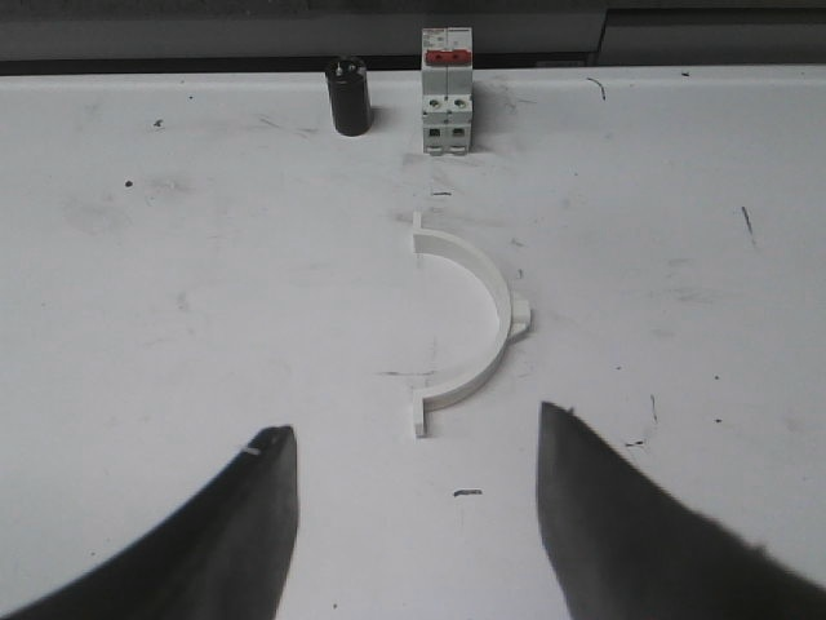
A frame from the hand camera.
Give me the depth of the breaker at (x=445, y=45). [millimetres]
About 442 millimetres from the camera.
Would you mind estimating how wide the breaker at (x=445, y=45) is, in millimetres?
My estimate is 35 millimetres.
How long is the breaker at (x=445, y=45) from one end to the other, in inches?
I'd put the breaker at (x=445, y=45) at 3.3 inches.
